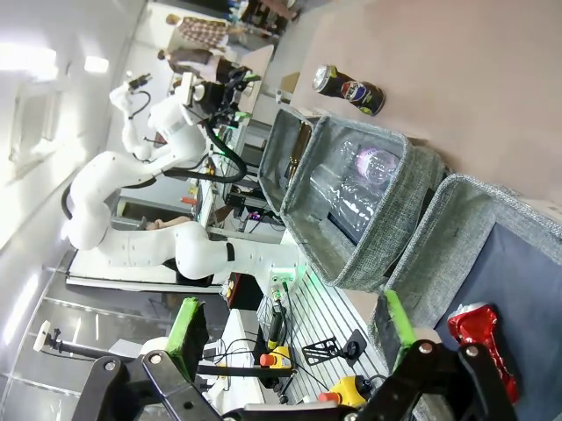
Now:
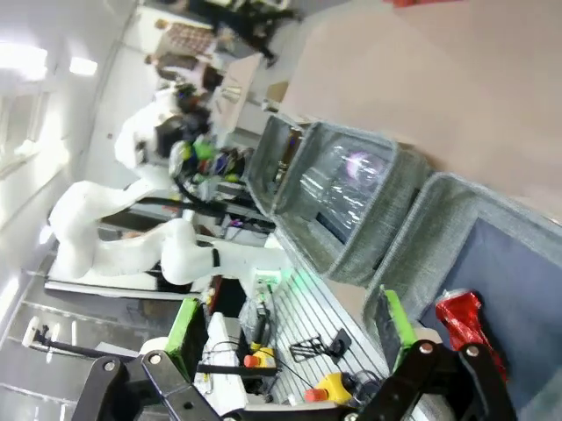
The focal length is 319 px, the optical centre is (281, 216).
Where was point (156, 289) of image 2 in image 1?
[176, 283]
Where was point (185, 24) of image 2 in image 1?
[197, 19]
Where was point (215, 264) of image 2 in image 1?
[230, 259]
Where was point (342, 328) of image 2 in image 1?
[356, 329]
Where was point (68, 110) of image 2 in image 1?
[83, 109]
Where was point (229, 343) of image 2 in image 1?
[246, 340]
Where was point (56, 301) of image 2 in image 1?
[78, 296]
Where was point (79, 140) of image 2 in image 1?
[96, 138]
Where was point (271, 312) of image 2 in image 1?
[287, 310]
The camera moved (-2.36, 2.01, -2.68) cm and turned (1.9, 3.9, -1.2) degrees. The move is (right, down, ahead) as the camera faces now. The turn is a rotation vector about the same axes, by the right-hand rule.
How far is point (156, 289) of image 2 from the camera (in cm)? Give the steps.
In image 1: (176, 283)
Lens distortion: too large to triangulate
Depth ≈ 360.7 cm
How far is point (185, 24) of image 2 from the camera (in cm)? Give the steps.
In image 1: (197, 19)
Lens distortion: too large to triangulate
Depth ≈ 394.2 cm
